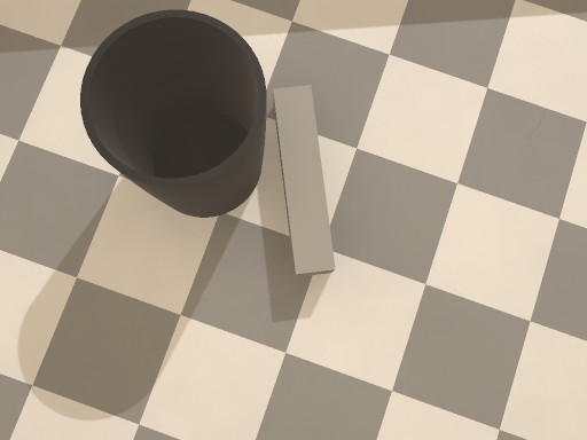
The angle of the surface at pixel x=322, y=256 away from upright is 90 degrees.
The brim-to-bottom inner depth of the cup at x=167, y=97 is 87 millimetres.
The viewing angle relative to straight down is 9 degrees.
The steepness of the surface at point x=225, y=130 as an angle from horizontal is 0 degrees.
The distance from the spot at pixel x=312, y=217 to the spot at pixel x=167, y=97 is 86 millimetres.
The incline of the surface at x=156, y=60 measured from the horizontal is 88 degrees.
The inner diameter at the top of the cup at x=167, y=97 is 59 millimetres.
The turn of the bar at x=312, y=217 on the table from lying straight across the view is 83 degrees.
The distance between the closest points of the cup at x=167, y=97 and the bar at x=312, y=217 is 7 millimetres.
